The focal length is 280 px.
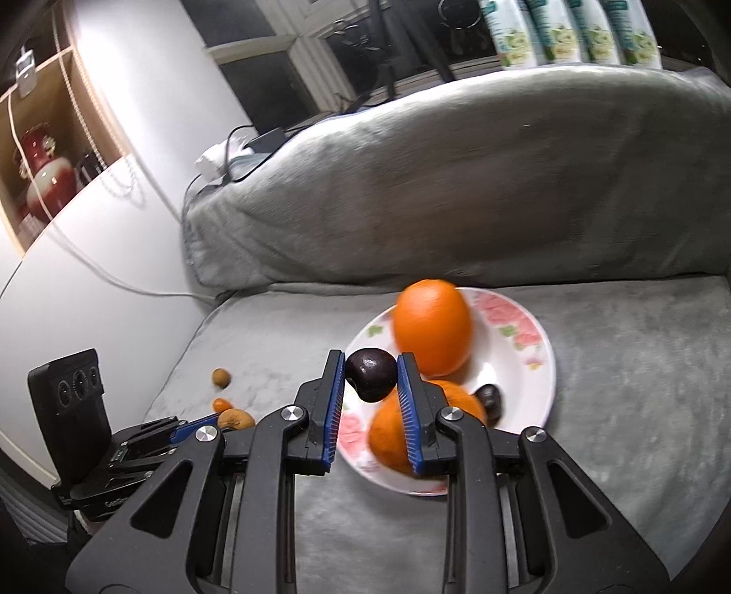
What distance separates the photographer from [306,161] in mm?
252

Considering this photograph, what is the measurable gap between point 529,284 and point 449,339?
0.407 ft

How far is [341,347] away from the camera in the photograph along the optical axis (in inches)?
12.02

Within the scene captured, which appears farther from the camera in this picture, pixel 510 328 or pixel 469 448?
pixel 510 328

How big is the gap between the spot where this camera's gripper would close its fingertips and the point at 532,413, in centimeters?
11.6

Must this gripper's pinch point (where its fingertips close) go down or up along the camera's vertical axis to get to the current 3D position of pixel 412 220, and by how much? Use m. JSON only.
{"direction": "up", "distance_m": 0.098}

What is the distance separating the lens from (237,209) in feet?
1.14

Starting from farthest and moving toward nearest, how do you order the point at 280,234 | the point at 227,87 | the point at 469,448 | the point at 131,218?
the point at 227,87 → the point at 131,218 → the point at 280,234 → the point at 469,448

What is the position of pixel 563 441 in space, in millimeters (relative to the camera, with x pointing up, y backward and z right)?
(-105, -138, 135)

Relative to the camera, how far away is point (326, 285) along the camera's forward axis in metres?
0.40

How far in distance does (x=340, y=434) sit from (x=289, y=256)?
25.0 centimetres

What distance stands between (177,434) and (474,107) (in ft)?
1.07

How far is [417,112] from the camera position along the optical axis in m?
0.18

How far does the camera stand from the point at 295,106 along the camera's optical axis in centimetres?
85.4

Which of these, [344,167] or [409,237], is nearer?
[344,167]

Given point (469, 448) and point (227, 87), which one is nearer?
point (469, 448)

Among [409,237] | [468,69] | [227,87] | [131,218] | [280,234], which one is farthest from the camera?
[468,69]

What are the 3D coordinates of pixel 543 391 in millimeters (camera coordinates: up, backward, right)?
(-68, -150, 116)

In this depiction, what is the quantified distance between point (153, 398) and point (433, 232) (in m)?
0.58

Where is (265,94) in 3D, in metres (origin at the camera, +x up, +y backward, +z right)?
(0.653, -0.733, -0.342)

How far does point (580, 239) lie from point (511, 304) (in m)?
0.09

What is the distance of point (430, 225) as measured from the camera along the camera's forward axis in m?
0.24

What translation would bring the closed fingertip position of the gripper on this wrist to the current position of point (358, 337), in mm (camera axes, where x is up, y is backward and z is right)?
(-9, -134, -9)

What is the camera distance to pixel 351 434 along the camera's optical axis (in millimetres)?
197

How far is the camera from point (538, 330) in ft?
0.59

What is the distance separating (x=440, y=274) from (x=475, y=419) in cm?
22.1

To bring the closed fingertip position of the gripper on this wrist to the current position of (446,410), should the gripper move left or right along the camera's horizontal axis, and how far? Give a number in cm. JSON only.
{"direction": "right", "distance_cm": 2.4}
